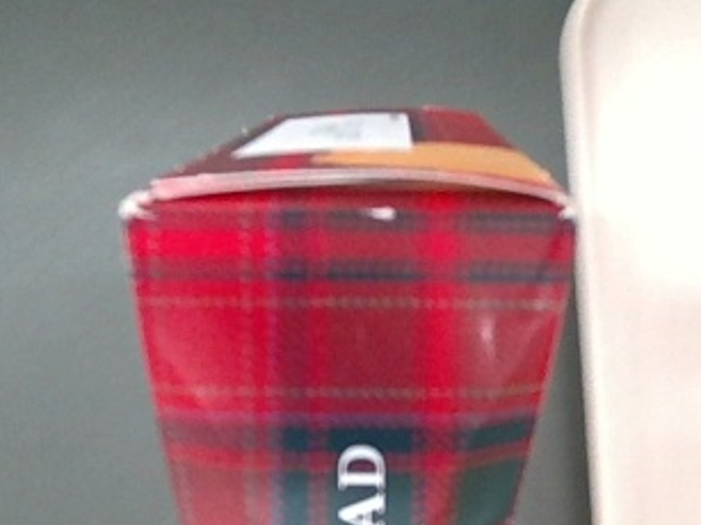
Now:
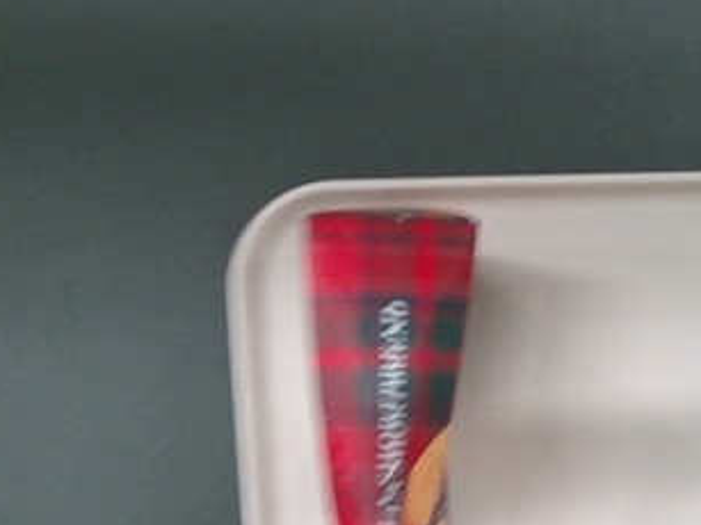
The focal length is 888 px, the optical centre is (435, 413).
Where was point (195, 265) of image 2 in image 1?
[521, 38]
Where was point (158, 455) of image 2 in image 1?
hidden
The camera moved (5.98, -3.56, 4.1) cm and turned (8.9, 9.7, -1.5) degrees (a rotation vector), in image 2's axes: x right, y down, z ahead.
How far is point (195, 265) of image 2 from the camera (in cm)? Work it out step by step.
In image 1: (521, 38)
Lens distortion: small
Without the rotation = (521, 38) rotated by (-8.9, -9.7, 1.5) degrees = (377, 193)
Shift in x = 377 − 195 = 182 px
Pixels from centre = 377 − 435 = -58 px
Depth = (focal length × move right − pixels from centre × move ahead) ÷ shift = (888 × 5.98 − (-58) × 4.1) ÷ 182 = (5310.24 − (-237.8)) ÷ 182 = 5548.04 ÷ 182 = 30.5 cm
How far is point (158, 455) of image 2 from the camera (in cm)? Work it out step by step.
In image 1: hidden, so can't triangulate
Depth ≈ 30.4 cm
